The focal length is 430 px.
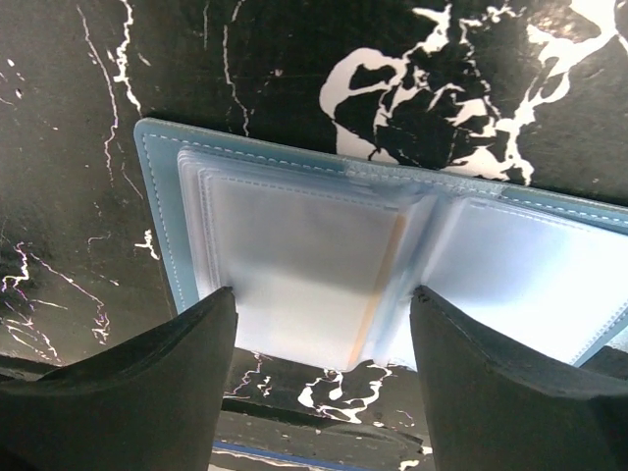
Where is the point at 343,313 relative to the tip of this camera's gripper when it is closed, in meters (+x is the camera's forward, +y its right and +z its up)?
(0.004, 0.008, -0.007)

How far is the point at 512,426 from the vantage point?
6.6 cm

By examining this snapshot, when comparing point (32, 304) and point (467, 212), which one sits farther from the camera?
point (32, 304)

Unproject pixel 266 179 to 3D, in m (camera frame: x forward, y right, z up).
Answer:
(0.119, -0.013, 0.016)

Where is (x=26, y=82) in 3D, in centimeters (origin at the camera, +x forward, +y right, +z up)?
(11.5, -7.6, 4.1)

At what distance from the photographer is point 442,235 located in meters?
0.12

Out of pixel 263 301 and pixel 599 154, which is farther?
pixel 263 301

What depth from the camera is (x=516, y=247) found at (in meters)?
0.12

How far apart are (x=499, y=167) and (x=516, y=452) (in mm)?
71

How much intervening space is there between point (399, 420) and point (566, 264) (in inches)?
6.01

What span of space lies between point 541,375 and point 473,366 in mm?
15

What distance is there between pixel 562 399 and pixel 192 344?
3.09 inches

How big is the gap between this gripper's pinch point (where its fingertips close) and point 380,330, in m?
0.03

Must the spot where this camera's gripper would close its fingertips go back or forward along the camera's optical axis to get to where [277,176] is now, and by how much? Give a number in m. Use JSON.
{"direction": "back", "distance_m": 0.031}

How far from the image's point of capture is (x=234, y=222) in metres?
0.13

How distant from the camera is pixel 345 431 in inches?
10.57

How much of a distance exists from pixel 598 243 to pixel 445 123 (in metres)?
0.06

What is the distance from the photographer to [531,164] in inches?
4.23

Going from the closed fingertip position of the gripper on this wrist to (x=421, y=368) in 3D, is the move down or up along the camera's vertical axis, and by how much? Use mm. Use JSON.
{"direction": "down", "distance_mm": 21}

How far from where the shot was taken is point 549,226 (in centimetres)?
11.5

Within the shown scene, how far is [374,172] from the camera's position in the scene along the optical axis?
115 mm

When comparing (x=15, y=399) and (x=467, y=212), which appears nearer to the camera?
(x=15, y=399)

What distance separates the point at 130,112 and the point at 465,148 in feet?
0.29

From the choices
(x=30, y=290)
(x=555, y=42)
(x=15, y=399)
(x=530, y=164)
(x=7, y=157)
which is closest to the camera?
(x=15, y=399)

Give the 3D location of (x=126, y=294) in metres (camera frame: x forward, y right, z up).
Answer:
(0.185, -0.081, -0.026)

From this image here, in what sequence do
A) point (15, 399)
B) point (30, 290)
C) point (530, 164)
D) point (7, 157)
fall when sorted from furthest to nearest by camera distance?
point (30, 290)
point (7, 157)
point (530, 164)
point (15, 399)

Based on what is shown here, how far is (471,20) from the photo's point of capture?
0.282ft
